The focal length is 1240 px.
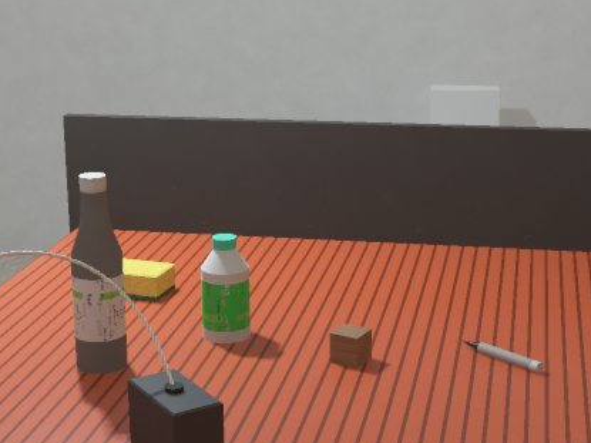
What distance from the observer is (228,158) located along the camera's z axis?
196.4cm

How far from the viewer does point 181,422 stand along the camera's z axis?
1167 mm

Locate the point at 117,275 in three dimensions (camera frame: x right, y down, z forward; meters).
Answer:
(-0.205, 0.062, 1.430)

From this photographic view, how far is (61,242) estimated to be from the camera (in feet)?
6.45

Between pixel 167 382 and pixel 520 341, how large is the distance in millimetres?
507

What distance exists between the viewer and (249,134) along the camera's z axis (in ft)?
6.39

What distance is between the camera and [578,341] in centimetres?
153.4

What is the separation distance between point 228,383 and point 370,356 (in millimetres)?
182

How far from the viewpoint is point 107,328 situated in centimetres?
143.6

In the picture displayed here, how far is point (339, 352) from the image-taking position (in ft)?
4.80

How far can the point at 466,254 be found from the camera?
1.89m

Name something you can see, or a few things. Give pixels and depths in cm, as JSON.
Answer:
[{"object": "marker", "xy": [506, 356], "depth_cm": 146.3}, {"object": "sponge", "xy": [148, 279], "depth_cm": 168.5}, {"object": "bottle", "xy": [91, 291], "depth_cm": 142.1}]

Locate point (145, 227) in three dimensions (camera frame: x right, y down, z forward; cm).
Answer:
(-24.4, 0.9, 202.3)
